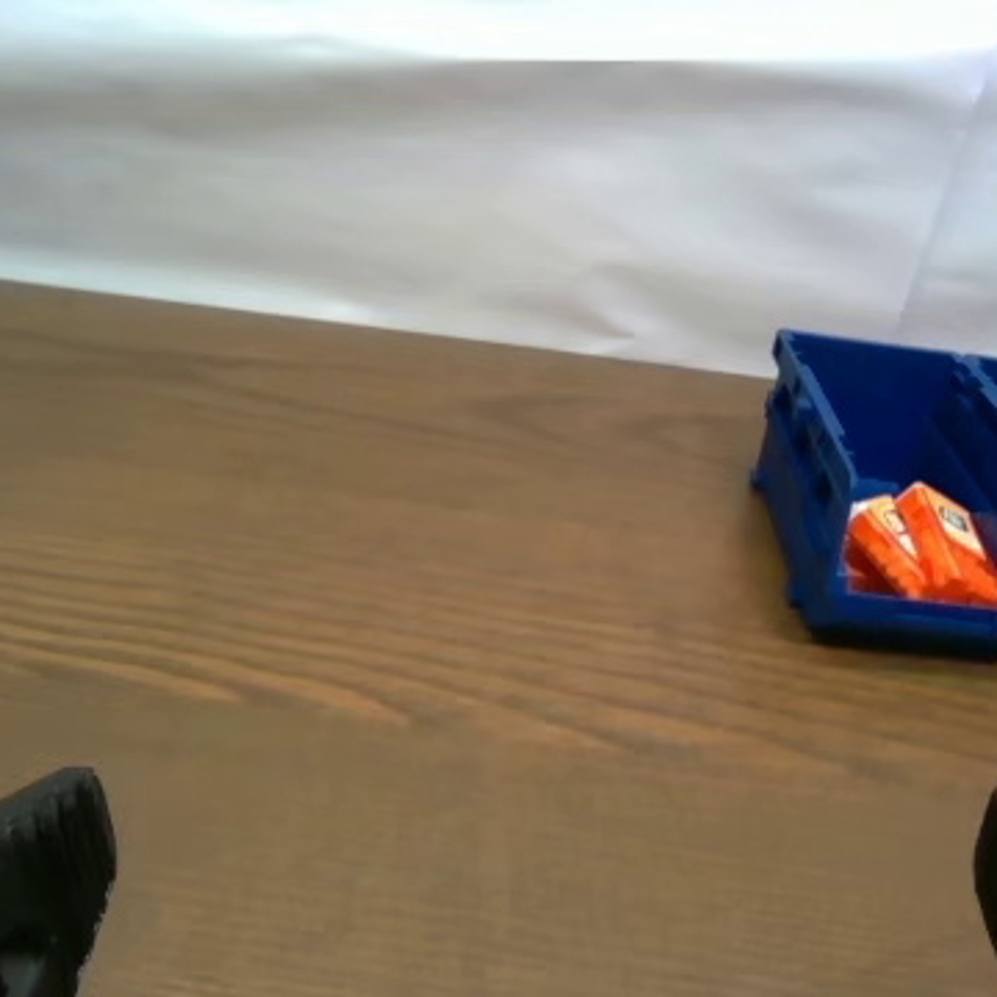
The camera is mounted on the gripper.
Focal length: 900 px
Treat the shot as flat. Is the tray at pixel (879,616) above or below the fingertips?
above
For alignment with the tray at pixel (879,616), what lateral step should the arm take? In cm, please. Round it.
right by 13 centimetres
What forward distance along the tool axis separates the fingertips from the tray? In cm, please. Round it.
approximately 24 centimetres
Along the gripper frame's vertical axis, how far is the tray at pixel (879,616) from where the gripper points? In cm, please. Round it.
down by 13 centimetres
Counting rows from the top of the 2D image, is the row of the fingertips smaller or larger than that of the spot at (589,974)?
smaller
